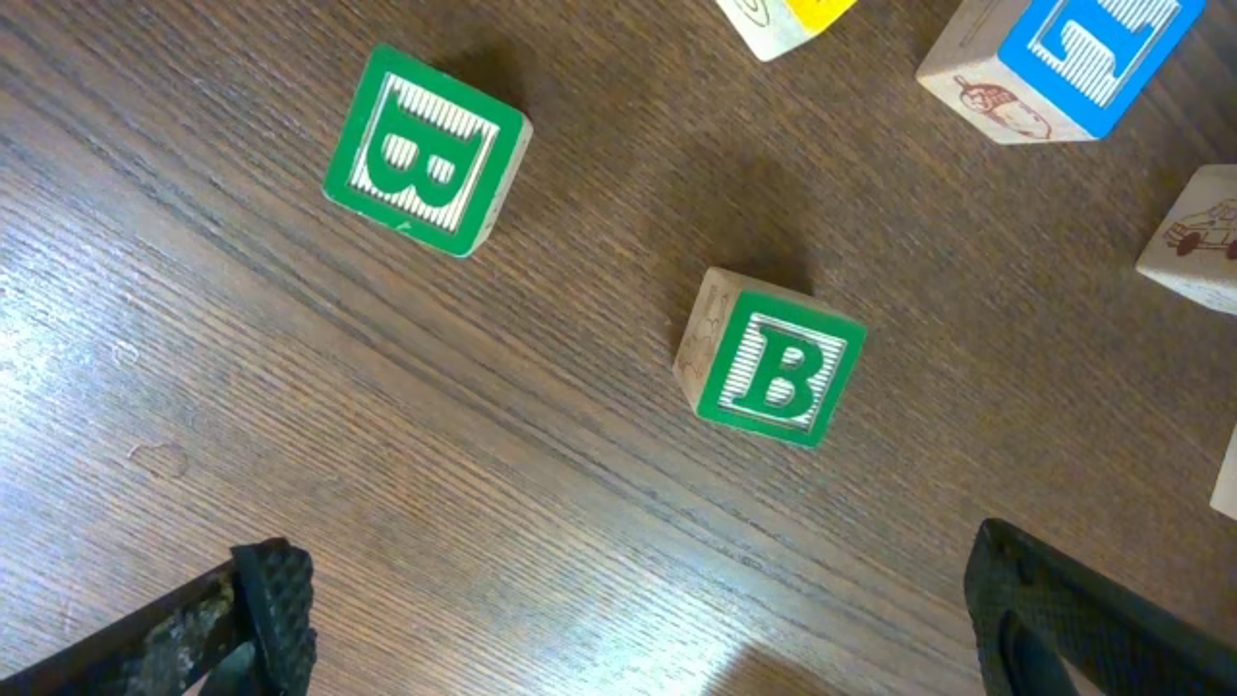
### If the gripper were lined up over the wooden cube @ 797,28 but meant to reach the block @ 435,138, which way should it shift in the image, left or right?
Left.

### If a cover slid in from the right edge of the image, would the block @ 435,138 be hidden after or before the wooden cube @ 797,28?
After.

